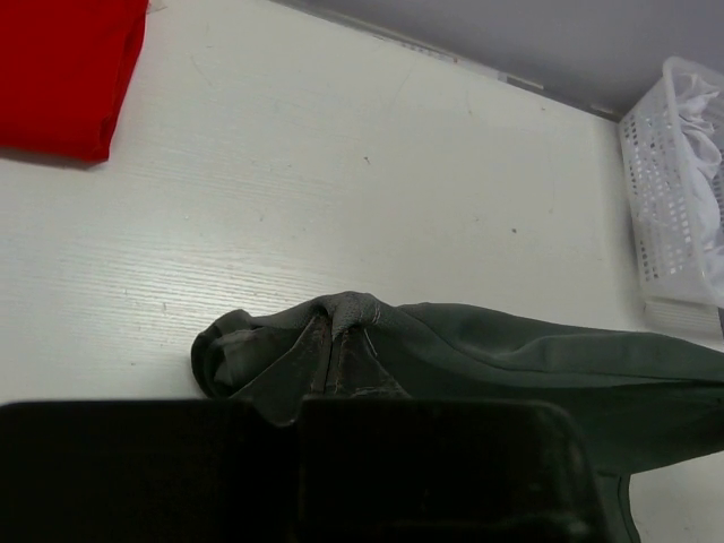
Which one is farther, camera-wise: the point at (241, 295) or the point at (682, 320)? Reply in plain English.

Of the pair the point at (241, 295) and the point at (682, 320), the one farther out is the point at (682, 320).

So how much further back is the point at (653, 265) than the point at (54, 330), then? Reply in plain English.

The point at (653, 265) is farther from the camera than the point at (54, 330) by 252 mm.

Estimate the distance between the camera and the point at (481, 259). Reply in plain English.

Looking through the camera, the point at (481, 259) is about 520 mm away.

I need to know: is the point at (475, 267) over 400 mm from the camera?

yep

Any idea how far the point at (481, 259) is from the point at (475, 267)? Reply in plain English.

A straight line from the point at (481, 259) to the point at (475, 267) would be 14 mm long.

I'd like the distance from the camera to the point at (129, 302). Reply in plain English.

Along the camera's viewing axis, the point at (129, 302) is 370 mm out.

